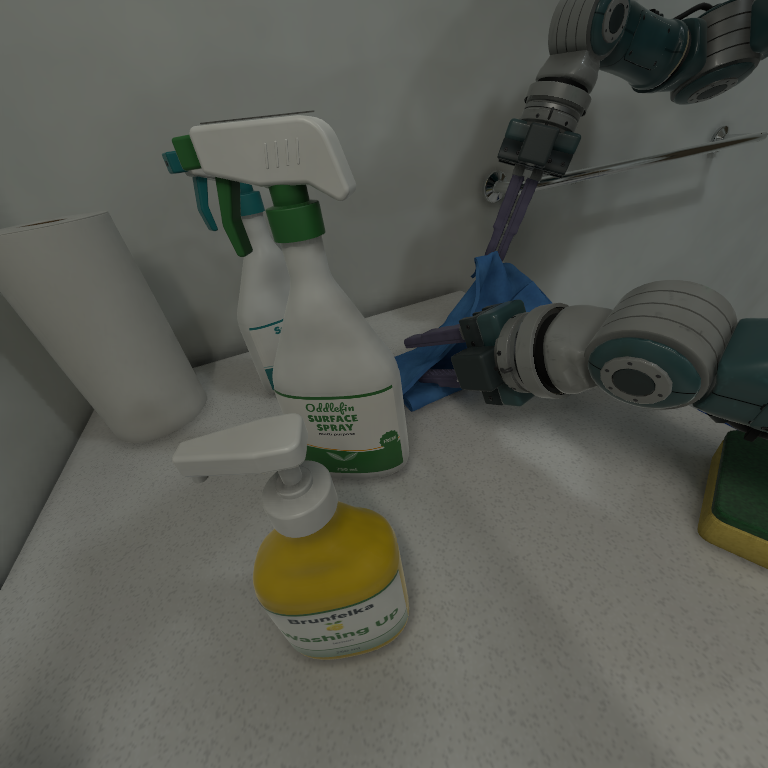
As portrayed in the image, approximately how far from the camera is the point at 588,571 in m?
0.228

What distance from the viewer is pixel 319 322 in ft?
0.757

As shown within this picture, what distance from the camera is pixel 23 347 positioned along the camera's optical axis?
1.267 ft

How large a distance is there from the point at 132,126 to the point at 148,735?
0.552 meters

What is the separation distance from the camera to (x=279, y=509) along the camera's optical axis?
5.51 inches

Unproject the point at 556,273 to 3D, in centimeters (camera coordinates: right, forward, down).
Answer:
(37.8, 74.5, -24.2)

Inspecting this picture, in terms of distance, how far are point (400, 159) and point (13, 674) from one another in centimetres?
65.9

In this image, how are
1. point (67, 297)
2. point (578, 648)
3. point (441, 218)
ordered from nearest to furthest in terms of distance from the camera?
point (578, 648)
point (67, 297)
point (441, 218)

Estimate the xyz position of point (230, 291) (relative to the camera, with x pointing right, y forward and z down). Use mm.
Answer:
(-232, 514, -140)

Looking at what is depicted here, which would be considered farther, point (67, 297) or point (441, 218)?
point (441, 218)

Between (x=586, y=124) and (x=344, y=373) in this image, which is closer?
(x=344, y=373)

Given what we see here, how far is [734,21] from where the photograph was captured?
390mm

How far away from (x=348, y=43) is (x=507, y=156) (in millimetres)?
247

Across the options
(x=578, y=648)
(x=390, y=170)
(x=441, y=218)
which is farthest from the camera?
(x=441, y=218)

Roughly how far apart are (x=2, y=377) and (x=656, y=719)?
0.577 metres

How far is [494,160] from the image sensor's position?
568 mm

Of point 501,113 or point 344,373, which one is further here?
point 501,113

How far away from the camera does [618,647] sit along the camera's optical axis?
19.4 centimetres

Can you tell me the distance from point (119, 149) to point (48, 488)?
385mm

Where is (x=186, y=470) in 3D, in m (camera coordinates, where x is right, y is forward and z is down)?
(-0.075, 0.128, 0.033)

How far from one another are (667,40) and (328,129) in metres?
0.475

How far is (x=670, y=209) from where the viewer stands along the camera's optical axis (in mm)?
780

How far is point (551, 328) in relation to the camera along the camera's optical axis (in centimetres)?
22.5
